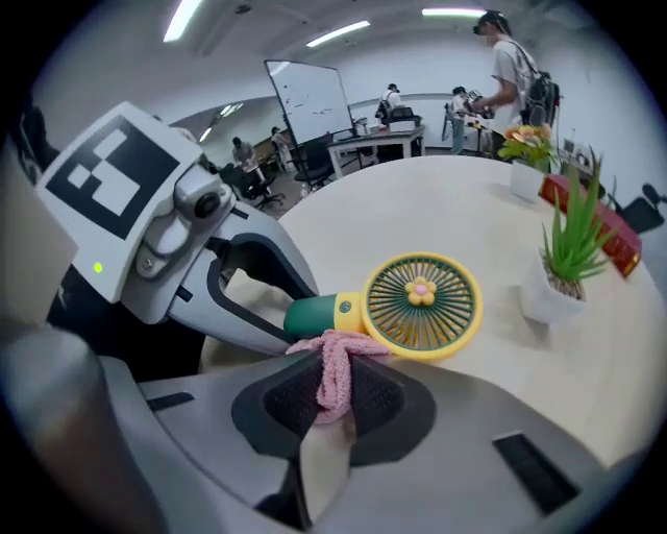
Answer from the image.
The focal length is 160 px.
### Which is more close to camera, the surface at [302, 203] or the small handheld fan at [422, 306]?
The small handheld fan at [422, 306].

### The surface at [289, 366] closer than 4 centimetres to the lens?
Nope.

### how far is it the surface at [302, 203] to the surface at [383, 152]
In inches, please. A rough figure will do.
87 inches.

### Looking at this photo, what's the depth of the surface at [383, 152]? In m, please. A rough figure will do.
1.85 metres.

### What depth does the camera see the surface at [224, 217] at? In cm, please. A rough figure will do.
10 centimetres.

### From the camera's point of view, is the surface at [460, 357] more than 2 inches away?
Yep.

